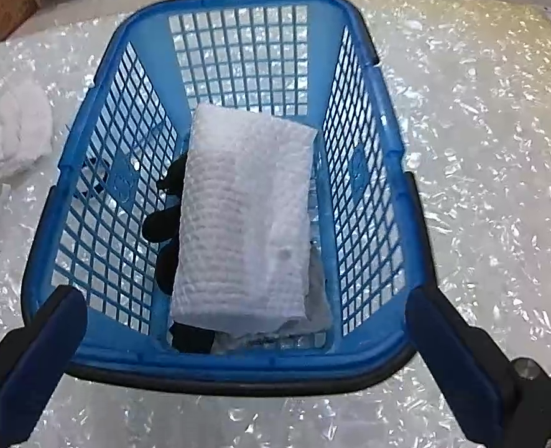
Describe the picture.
A blue plastic basket with a folded white textured cloth lying on top of a black item and other material sits on a bubble-wrap-like surface, with dark gripper fingers at the lower left and right.
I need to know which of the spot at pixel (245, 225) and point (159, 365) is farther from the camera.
the spot at pixel (245, 225)
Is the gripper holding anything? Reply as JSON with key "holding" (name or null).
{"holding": null}
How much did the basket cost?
Can't tell from the photo.
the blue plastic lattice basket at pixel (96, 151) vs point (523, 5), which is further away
point (523, 5)
